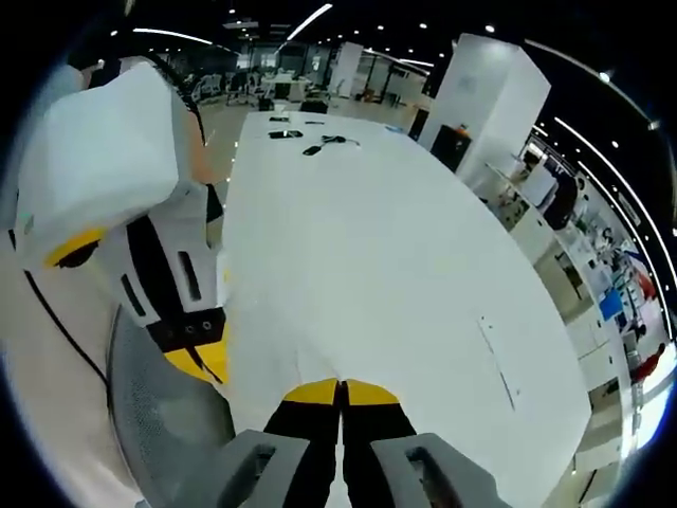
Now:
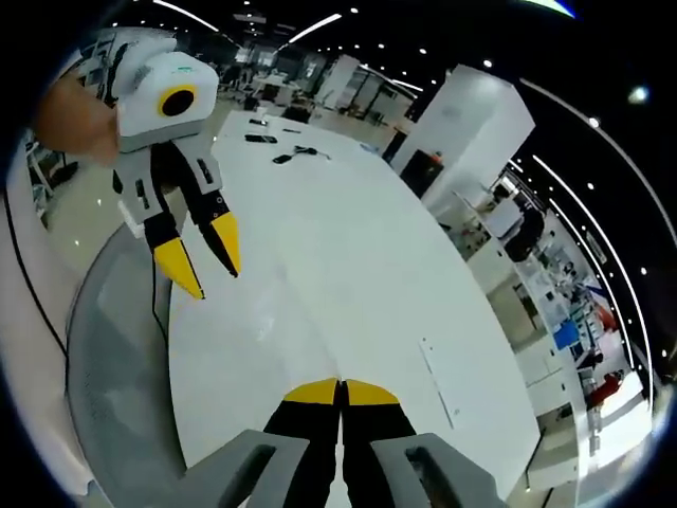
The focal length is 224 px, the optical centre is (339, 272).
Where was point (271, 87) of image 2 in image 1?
[281, 85]
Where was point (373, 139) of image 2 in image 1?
[395, 120]
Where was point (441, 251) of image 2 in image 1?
[486, 225]
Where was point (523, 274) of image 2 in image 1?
[564, 243]
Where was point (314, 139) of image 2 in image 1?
[339, 127]
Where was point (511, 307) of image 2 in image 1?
[556, 277]
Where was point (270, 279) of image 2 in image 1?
[322, 272]
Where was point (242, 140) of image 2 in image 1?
[267, 138]
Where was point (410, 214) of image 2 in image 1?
[447, 190]
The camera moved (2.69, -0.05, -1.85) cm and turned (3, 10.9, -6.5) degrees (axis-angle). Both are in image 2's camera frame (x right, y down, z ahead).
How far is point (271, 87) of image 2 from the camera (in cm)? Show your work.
Match in image 1: (281, 85)
Lens distortion: too large to triangulate
Depth by eye ≈ 363.9 cm
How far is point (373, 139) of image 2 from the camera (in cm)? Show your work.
Match in image 1: (395, 120)
Lens distortion: too large to triangulate
Depth by eye ≈ 459.8 cm
